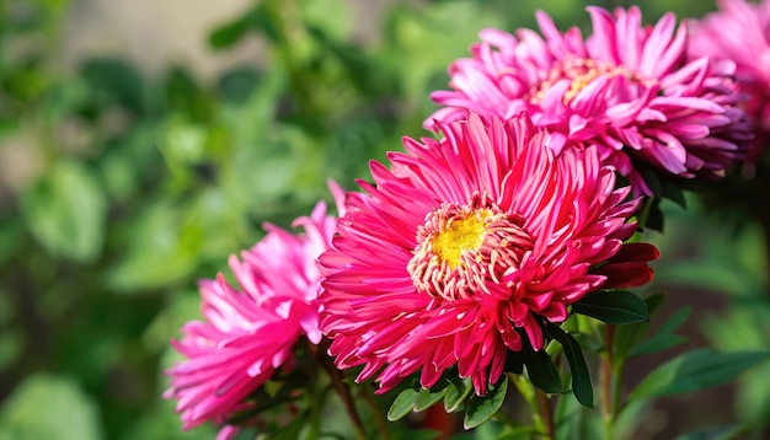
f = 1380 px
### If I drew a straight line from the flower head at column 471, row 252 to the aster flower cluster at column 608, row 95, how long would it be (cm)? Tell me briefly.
The distance is about 6.5 cm.

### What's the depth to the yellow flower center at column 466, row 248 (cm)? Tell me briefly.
Estimated at 37.0 cm.

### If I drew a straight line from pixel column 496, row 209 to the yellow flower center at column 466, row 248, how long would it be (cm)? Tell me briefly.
Estimated: 1.5 cm.

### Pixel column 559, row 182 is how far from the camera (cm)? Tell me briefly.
Estimated at 35.6 cm.

